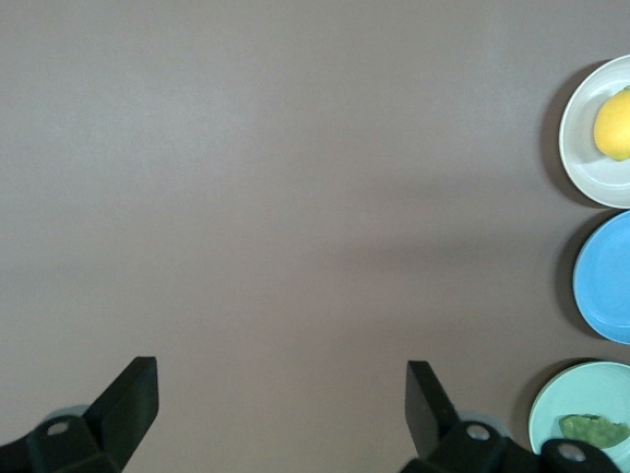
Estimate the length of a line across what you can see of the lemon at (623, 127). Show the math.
Actual size ≈ 8.5 cm
Opposite edges: (623, 90), (623, 160)
Apparent size = 160 − 90 = 70 px
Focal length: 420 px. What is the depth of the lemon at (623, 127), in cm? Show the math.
Distance from the camera = focal length × actual size ÷ apparent size = 420 × 8.5 ÷ 70 = 51.0 cm
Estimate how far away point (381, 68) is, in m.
0.55
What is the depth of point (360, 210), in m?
0.58
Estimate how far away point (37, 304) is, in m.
0.59
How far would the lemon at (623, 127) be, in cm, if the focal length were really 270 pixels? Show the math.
Distance from the camera = focal length × actual size ÷ apparent size = 270 × 8.5 ÷ 70 = 32.8 cm
